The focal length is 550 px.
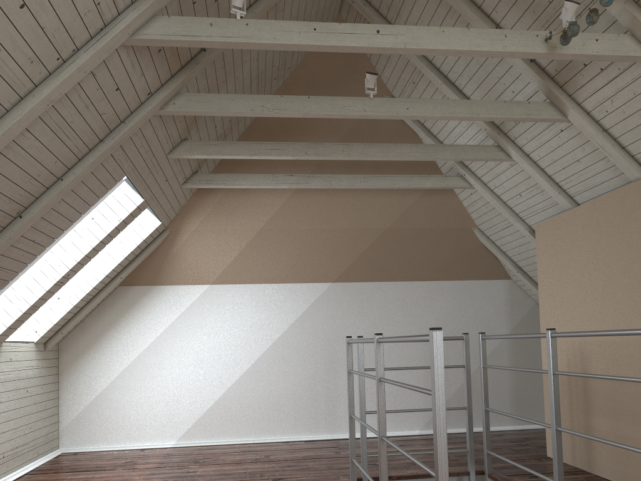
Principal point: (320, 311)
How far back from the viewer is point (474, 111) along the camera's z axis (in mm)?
2705

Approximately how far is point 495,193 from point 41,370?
349cm

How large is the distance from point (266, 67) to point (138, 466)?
105 inches

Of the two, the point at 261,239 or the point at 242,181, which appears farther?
the point at 261,239

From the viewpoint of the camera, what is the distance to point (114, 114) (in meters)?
2.34

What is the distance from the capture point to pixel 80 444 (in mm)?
4315

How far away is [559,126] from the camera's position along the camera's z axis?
2908 millimetres

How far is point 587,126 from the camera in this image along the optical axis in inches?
107

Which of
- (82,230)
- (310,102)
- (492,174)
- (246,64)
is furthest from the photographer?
(492,174)

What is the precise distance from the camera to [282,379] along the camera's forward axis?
4530 millimetres

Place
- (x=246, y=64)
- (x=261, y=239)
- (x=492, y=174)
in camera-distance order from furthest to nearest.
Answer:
1. (x=261, y=239)
2. (x=492, y=174)
3. (x=246, y=64)

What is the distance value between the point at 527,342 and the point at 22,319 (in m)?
3.90

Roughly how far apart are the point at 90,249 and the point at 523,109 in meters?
2.55

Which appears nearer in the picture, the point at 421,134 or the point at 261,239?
the point at 421,134

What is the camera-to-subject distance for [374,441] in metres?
4.36

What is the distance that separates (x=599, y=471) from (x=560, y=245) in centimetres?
135

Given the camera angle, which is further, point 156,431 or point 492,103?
point 156,431

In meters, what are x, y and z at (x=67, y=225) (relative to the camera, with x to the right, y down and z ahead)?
(-1.29, -0.44, 2.80)

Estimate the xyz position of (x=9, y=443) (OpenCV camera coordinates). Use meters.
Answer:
(-1.94, 0.82, 3.43)

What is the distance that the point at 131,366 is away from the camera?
14.4ft

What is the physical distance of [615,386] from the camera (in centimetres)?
293

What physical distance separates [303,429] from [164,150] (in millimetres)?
2487

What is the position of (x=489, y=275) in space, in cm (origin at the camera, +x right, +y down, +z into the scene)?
(147, -32, 477)
